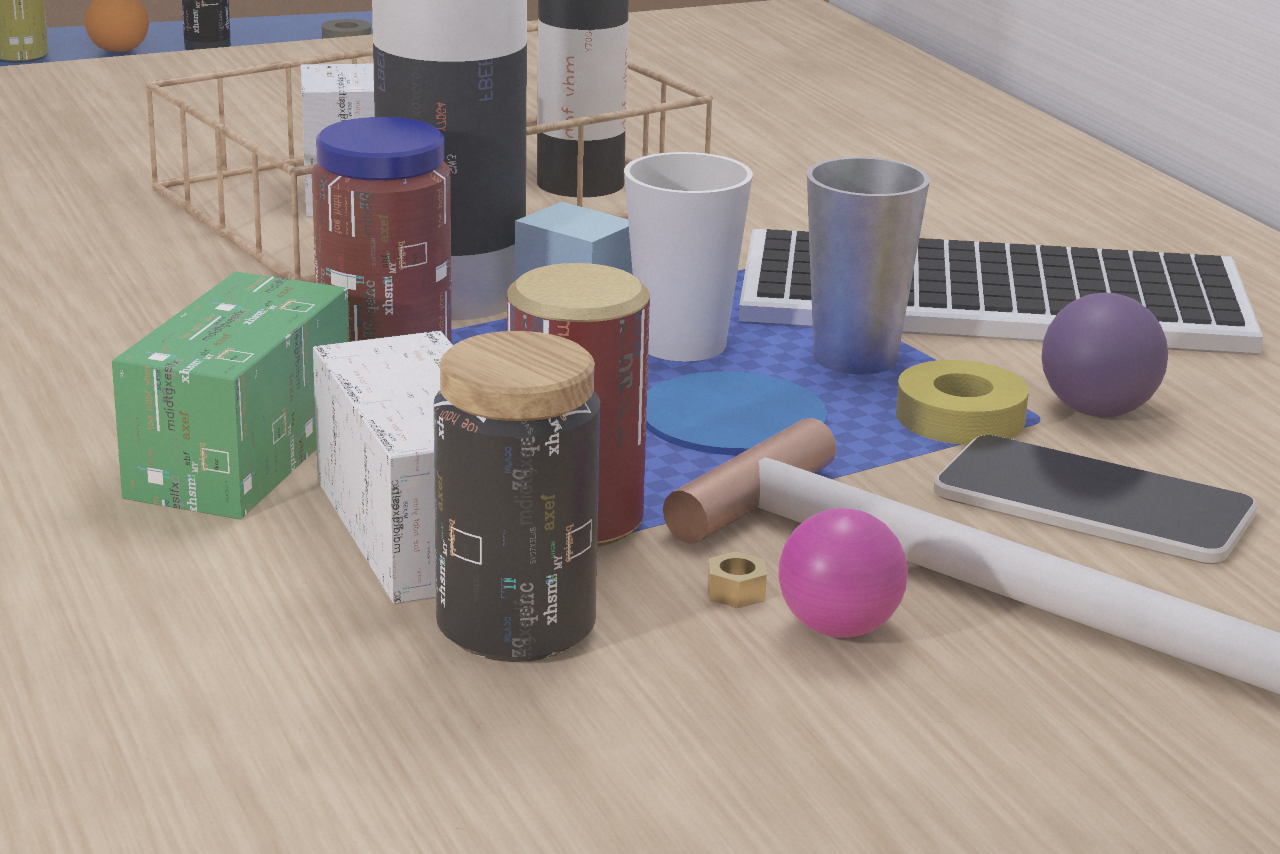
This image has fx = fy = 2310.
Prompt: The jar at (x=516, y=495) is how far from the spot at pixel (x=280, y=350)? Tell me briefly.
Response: About 0.22 m apart.

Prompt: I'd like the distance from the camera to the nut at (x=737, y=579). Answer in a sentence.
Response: It's about 1.04 m away.

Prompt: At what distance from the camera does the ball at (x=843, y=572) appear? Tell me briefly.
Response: 0.99 m or so.

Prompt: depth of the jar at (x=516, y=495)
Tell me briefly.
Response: Roughly 0.95 m.

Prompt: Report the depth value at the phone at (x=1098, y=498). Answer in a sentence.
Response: The camera is 1.14 m from the phone at (x=1098, y=498).

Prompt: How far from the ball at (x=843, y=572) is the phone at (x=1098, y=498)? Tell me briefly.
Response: Around 0.20 m, point to point.

